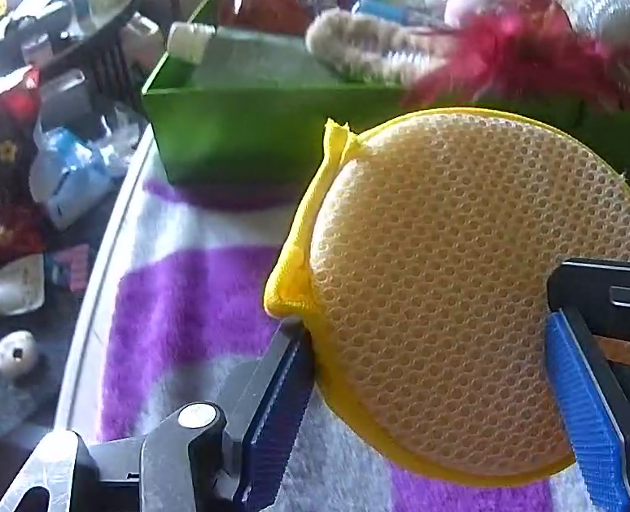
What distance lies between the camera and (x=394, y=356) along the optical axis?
10.8cm

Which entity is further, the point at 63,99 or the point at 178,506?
the point at 63,99

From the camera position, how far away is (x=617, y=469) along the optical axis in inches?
2.53

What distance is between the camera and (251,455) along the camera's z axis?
3.13 inches

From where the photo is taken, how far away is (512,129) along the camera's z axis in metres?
0.125

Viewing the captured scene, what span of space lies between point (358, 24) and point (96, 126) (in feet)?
1.885

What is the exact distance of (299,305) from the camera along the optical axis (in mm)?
109

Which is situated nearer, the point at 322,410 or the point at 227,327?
the point at 322,410

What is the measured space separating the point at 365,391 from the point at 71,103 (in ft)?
2.514

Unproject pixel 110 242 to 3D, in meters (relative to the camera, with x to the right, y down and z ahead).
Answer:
(-0.131, -0.005, 0.301)

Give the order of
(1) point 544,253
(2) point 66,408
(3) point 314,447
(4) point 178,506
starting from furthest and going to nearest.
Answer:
(2) point 66,408 > (3) point 314,447 > (1) point 544,253 > (4) point 178,506

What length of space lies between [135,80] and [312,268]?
3.450ft

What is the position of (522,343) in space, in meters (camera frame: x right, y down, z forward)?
(0.047, 0.021, 0.110)

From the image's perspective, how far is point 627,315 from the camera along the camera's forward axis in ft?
0.298

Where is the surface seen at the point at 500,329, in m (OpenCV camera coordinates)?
(0.042, 0.018, 0.110)

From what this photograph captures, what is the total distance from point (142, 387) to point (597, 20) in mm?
337

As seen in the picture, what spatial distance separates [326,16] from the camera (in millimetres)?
298

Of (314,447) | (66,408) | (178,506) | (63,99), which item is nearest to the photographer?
(178,506)

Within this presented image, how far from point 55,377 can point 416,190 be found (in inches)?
17.67

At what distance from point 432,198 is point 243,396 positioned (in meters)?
0.064

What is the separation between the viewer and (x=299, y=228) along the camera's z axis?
11.8 cm

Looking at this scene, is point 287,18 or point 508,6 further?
point 287,18

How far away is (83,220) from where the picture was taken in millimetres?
579
